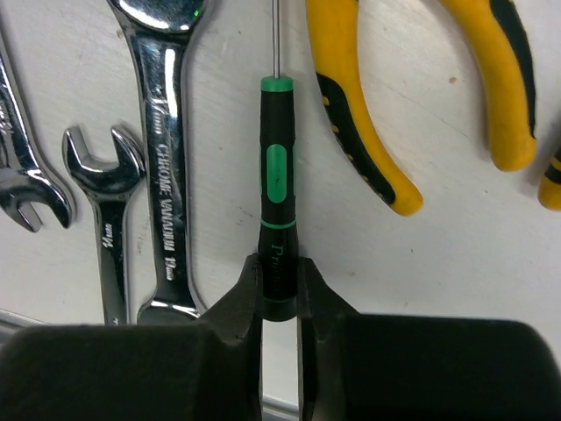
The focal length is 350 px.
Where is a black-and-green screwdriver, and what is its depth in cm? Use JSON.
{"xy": [277, 249], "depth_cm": 12.7}
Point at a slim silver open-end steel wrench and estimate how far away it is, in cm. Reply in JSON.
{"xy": [28, 181], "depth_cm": 13.1}
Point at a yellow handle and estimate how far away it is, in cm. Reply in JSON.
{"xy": [489, 22], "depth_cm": 9.1}
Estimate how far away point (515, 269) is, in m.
0.15
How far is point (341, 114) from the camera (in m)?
0.10
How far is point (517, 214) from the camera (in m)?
0.13
